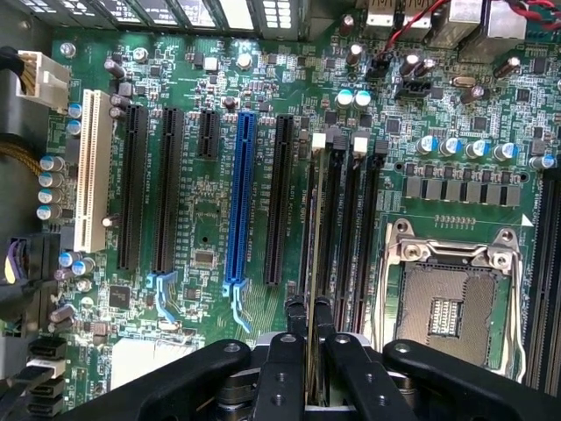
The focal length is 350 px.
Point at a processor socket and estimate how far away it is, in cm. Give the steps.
Pixel: (451, 302)
Edge pixels: (380, 276), (520, 305)
Size in the image = √((520 - 380)² + (305 - 276)²) = 143 px
True size ≈ 7.8 cm
Distance from the camera = focal length × true size / size in the image = 350 × 7.8 / 143 = 19.1 cm
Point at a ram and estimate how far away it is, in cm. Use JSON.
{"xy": [313, 219], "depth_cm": 18.8}
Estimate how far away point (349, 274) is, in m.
0.188
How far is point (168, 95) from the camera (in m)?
0.192
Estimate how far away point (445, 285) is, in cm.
18.6
